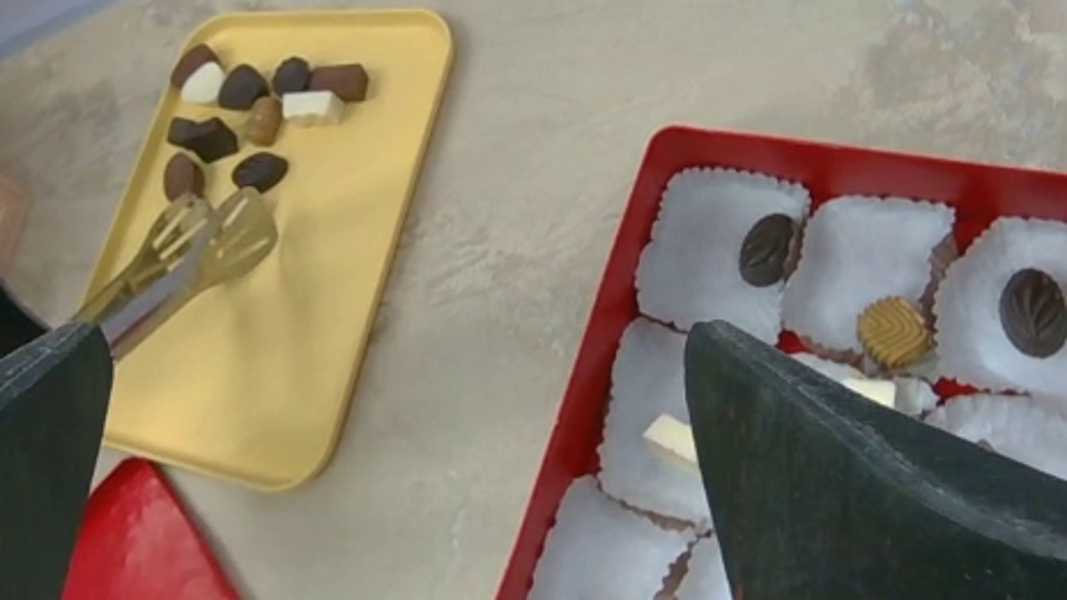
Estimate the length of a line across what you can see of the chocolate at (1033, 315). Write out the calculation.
True size: about 3.5 cm
Opposite edges: (1033, 270), (1033, 355)
Apparent size = 355 - 270 = 85 px
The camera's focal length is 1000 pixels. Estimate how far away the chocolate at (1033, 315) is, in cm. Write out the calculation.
Depth = focal length * true size / apparent size = 1000 * 3.5 / 85 = 41.2 cm
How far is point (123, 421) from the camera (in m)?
0.618
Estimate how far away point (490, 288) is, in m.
0.541
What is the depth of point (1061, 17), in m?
0.459
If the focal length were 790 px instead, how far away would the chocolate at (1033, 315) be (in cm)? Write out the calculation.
Depth = focal length * true size / apparent size = 790 * 3.5 / 85 = 32.5 cm
